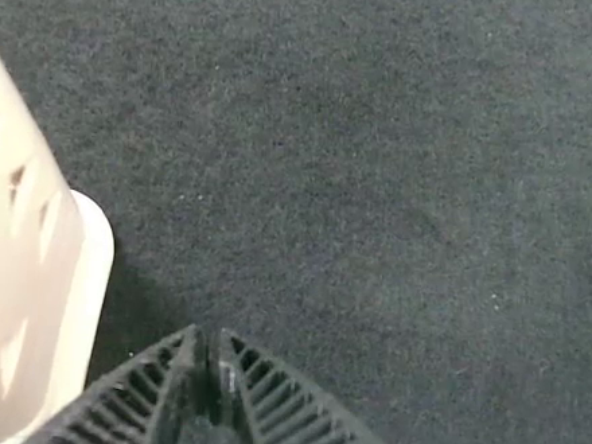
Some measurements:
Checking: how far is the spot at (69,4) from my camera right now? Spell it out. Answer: Nineteen centimetres
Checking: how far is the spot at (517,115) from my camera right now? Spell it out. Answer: Nineteen centimetres
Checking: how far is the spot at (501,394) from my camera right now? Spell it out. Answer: Sixteen centimetres
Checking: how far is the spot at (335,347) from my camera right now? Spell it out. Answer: Sixteen centimetres
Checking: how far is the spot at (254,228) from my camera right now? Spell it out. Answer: Seventeen centimetres
